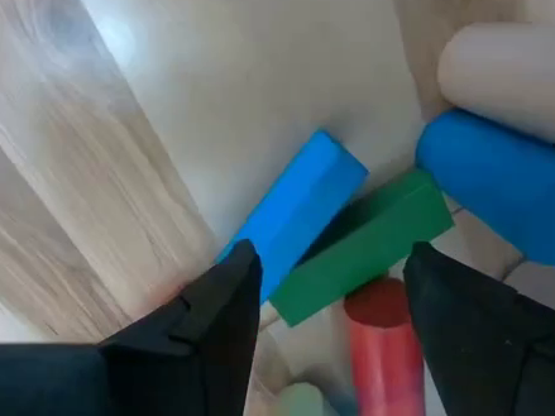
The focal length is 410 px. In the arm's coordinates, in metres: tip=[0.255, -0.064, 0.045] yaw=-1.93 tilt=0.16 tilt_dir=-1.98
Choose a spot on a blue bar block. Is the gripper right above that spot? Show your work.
Blue bar block: at (324, 175)
Going straight down, the gripper lands at: (314, 228)
Error right in the image ~ 0.003 m
Error up in the image ~ 0.018 m
Image right, in the arm's axes = (cos(yaw), sin(yaw)) = (cos(-1.93), sin(-1.93)) = (-0.352, -0.936)
Image up, in the arm's axes = (-sin(yaw), cos(yaw)) = (0.936, -0.352)
Move = error right * image right + error up * image up = 0.003 * (-0.352, -0.936) + 0.018 * (0.936, -0.352) = (0.016, -0.009) m
New position = tip + move = (0.255, -0.064) + (0.016, -0.009) = (0.271, -0.073) m
Distance to move = sqrt(0.016**2 + (-0.009)**2) = 0.018 m
Lined up (within 0.02 m)? 0.018 < 0.02, so yes
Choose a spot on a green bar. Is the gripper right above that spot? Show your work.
Green bar: at (400, 215)
Going straight down, the gripper lands at: (314, 228)
Error right in the image ~ 0.034 m
Error up in the image ~ -0.002 m
Image right, in the arm's axes = (cos(yaw), sin(yaw)) = (cos(-1.93), sin(-1.93)) = (-0.352, -0.936)
Image up, in the arm's axes = (-sin(yaw), cos(yaw)) = (0.936, -0.352)
Move = error right * image right + error up * image up = 0.034 * (-0.352, -0.936) + (-0.002) * (0.936, -0.352) = (-0.014, -0.031) m
New position = tip + move = (0.255, -0.064) + (-0.014, -0.031) = (0.241, -0.095) m
Distance to move = sqrt((-0.014)**2 + (-0.031)**2) = 0.034 m
Lined up (within 0.02 m)? 0.034 >= 0.02, so no
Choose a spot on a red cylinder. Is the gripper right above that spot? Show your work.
Red cylinder: at (386, 352)
Going straight down, the gripper lands at: (314, 228)
Error right in the image ~ 0.027 m
Error up in the image ~ -0.050 m
Image right, in the arm's axes = (cos(yaw), sin(yaw)) = (cos(-1.93), sin(-1.93)) = (-0.352, -0.936)
Image up, in the arm's axes = (-sin(yaw), cos(yaw)) = (0.936, -0.352)
Move = error right * image right + error up * image up = 0.027 * (-0.352, -0.936) + (-0.050) * (0.936, -0.352) = (-0.056, -0.008) m
New position = tip + move = (0.255, -0.064) + (-0.056, -0.008) = (0.199, -0.072) m
Distance to move = sqrt((-0.056)**2 + (-0.008)**2) = 0.057 m
Lined up (within 0.02 m)? 0.057 >= 0.02, so no
